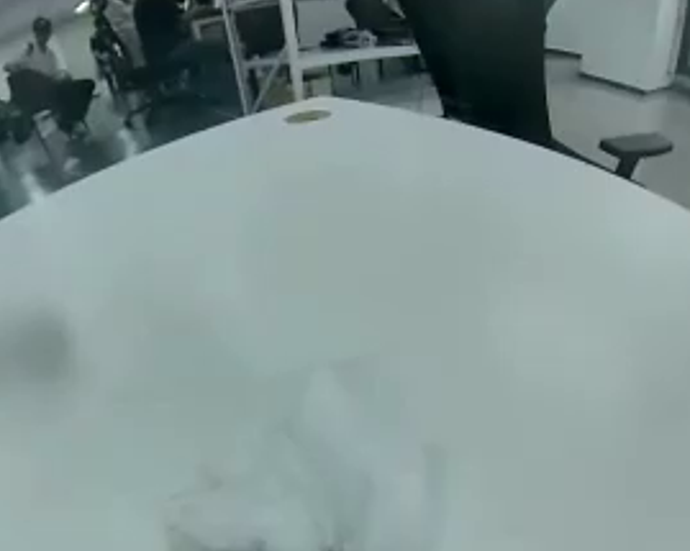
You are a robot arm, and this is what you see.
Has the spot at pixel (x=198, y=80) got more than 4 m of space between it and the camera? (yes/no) no
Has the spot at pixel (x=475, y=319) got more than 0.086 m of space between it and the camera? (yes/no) yes
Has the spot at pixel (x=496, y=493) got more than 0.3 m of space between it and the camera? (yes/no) no
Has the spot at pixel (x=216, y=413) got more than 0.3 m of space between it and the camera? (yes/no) no
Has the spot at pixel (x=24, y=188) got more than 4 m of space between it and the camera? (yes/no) no
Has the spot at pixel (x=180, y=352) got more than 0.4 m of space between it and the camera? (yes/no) no
